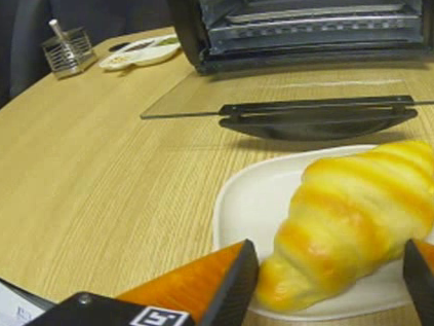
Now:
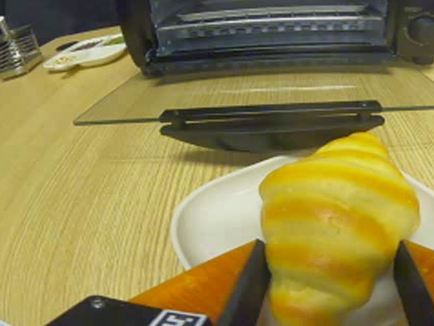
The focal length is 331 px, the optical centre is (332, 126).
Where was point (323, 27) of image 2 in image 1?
[364, 25]
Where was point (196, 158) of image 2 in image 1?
[248, 146]
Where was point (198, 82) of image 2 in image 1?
[249, 79]
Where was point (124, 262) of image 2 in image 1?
[179, 236]
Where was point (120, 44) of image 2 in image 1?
[174, 44]
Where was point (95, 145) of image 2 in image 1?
[156, 135]
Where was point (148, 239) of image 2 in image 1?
[203, 214]
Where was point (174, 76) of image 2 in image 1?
[227, 73]
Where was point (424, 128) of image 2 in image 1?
out of view
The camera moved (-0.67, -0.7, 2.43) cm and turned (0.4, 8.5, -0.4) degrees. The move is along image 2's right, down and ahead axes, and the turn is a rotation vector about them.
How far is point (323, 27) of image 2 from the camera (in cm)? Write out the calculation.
In image 1: (364, 25)
Lens distortion: too large to triangulate
Depth by eye ≈ 35.4 cm
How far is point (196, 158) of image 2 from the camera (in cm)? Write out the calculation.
In image 1: (248, 146)
Lens distortion: too large to triangulate
Depth by eye ≈ 22.2 cm
